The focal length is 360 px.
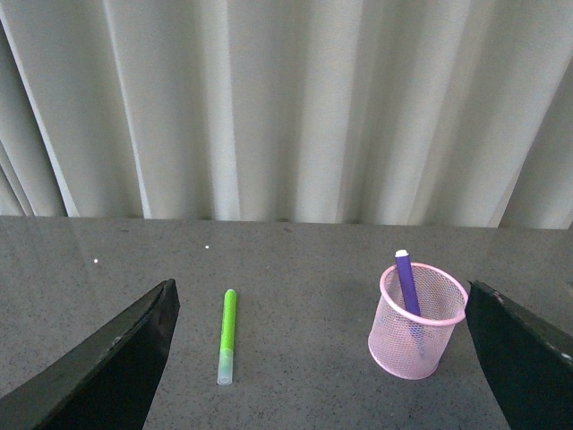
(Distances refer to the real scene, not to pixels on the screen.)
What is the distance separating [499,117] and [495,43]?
0.371 feet

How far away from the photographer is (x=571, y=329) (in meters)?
0.466

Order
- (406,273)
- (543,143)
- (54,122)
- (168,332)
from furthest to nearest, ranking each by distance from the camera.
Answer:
(543,143) > (54,122) > (406,273) > (168,332)

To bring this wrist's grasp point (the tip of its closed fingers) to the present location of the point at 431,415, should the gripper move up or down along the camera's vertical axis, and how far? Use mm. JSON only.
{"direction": "down", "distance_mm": 175}

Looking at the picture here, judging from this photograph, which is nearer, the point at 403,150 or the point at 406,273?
the point at 406,273

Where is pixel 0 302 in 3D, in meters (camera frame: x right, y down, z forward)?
(-0.375, 0.107, 0.464)

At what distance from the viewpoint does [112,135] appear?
599 millimetres

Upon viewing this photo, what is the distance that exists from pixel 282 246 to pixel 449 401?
32.1 cm

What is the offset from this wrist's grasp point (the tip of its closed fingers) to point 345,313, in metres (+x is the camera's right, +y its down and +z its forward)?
(0.068, 0.102, 0.369)

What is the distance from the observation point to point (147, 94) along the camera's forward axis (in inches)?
20.71

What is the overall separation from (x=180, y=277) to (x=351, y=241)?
28.7cm

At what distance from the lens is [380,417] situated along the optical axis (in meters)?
0.353

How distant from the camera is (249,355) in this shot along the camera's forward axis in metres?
0.409

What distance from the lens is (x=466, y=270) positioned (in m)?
0.561

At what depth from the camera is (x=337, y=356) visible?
0.414 metres

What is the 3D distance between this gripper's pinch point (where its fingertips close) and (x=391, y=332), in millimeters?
302

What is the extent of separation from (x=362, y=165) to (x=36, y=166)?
21.94 inches

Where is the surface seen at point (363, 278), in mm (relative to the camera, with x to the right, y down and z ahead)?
(116, 87, 536)

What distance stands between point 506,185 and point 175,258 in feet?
1.889

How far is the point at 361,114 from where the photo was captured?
573 millimetres

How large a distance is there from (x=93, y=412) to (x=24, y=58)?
57.7 cm

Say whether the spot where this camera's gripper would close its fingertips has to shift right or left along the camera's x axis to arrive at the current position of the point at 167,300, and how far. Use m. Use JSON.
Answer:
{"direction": "left", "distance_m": 0.040}

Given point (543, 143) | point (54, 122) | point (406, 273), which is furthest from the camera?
point (543, 143)

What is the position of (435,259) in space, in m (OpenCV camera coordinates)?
(0.245, 0.064, 0.585)

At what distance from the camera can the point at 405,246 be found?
61.1cm

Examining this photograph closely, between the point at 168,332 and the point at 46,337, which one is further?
the point at 46,337
